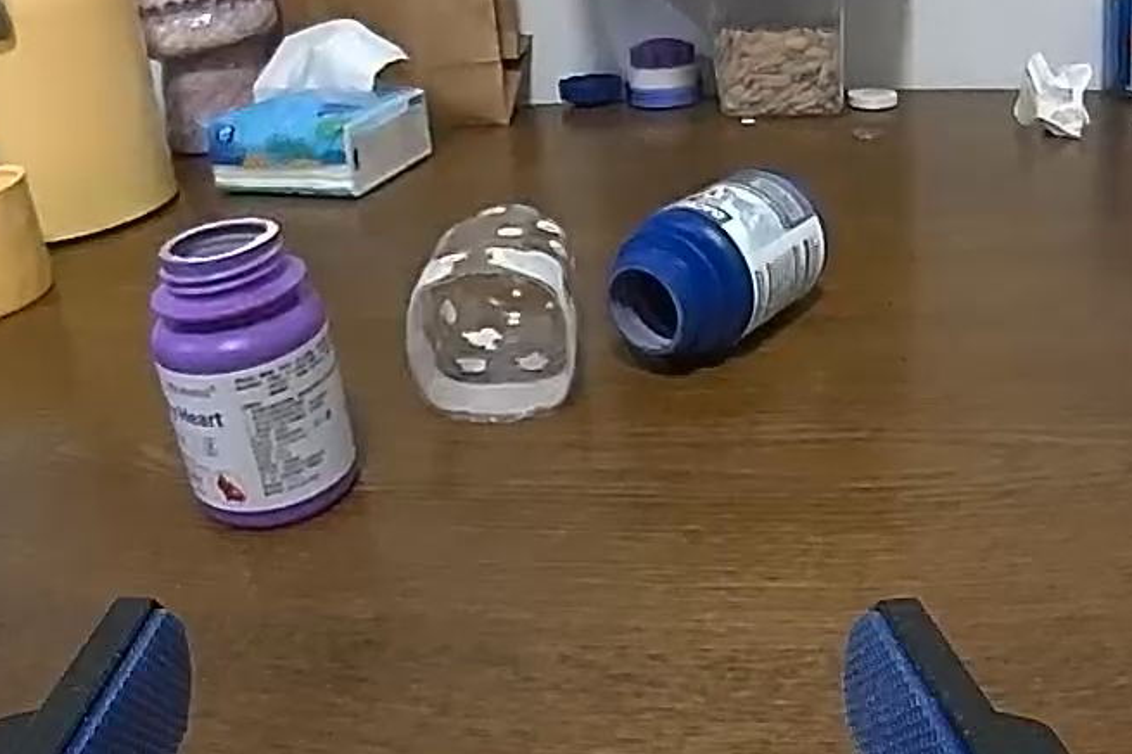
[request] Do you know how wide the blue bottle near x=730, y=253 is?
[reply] roughly 62 millimeters
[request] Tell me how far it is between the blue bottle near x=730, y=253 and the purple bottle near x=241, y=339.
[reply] roughly 193 millimeters
